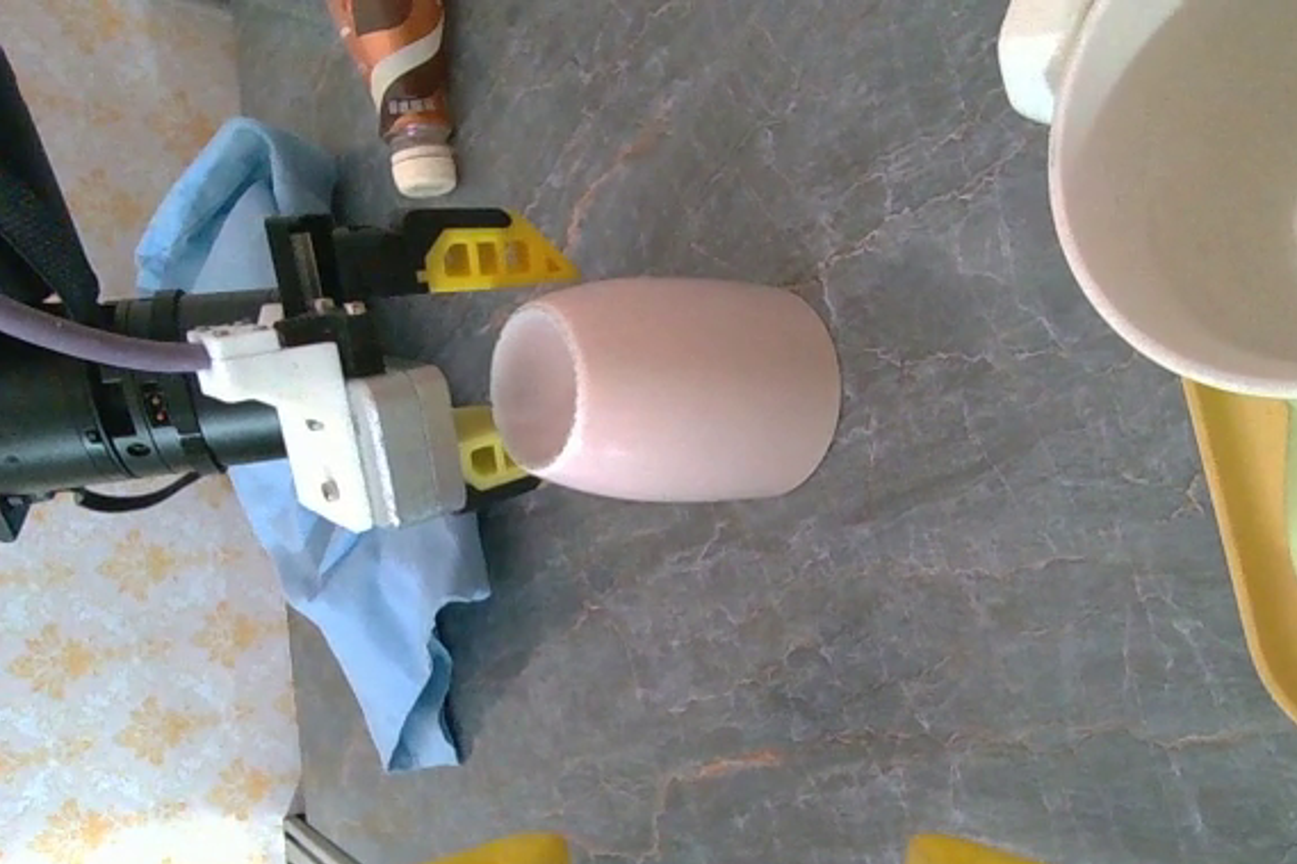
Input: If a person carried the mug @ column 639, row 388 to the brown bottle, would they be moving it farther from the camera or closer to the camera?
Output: Farther.
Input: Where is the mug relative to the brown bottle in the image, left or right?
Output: Right.
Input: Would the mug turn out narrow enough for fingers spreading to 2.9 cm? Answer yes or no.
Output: No.
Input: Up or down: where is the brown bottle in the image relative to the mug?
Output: Up.
